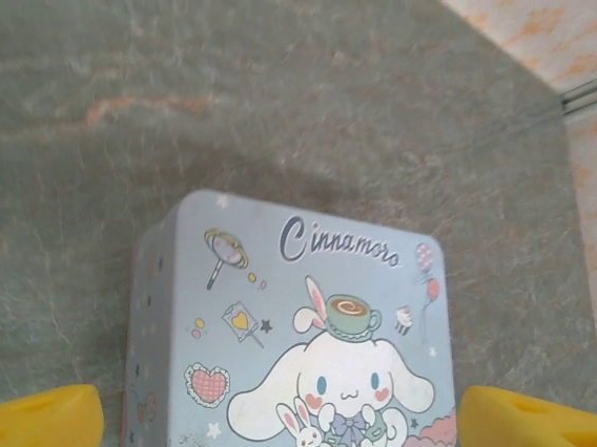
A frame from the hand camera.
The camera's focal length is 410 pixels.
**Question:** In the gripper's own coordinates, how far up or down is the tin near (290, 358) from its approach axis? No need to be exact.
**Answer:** It's 2 in down.

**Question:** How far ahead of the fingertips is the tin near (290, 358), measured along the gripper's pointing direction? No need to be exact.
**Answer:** Close to 3 in.

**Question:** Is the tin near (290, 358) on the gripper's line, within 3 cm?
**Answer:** no

